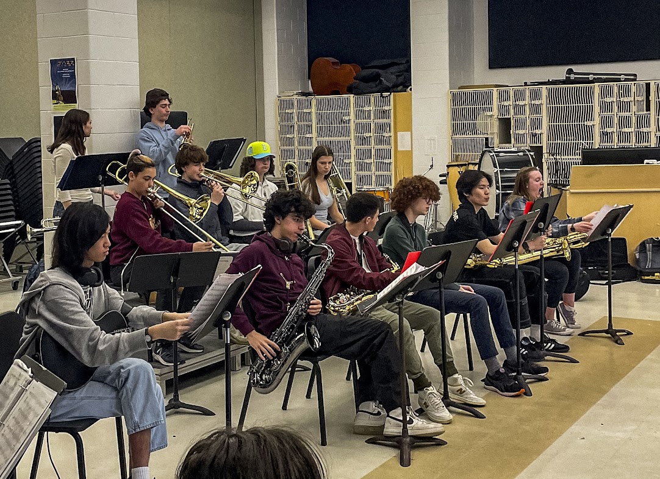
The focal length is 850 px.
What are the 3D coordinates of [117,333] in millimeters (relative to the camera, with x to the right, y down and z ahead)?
(-773, 341, 3088)

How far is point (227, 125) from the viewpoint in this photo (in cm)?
1059

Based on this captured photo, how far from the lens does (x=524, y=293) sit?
4957mm

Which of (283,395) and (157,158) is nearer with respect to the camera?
(283,395)

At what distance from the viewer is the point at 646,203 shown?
7.46m

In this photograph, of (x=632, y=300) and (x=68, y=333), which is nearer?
(x=68, y=333)

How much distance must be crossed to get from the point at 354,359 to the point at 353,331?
6.9 inches

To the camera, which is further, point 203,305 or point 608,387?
point 608,387

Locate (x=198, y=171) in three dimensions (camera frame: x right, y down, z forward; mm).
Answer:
(-821, -425, 5301)

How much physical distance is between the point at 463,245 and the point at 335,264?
0.63 metres

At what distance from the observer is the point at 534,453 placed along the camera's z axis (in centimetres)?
370

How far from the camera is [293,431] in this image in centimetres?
122

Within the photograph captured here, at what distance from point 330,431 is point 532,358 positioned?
1.58 meters

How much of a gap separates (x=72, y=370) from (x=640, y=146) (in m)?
6.83

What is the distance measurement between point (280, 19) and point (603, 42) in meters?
3.98

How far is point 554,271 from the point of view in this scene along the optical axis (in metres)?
5.47

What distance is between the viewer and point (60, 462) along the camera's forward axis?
12.2ft

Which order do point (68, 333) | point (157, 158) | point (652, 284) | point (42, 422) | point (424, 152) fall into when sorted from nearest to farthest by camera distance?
point (42, 422)
point (68, 333)
point (157, 158)
point (652, 284)
point (424, 152)

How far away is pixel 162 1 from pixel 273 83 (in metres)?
1.92

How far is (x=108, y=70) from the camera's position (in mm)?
6109

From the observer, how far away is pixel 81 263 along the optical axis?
3.02 m

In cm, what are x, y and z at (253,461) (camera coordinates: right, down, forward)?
(-10, 30, 115)

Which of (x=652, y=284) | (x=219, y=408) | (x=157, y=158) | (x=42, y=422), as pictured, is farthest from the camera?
(x=652, y=284)
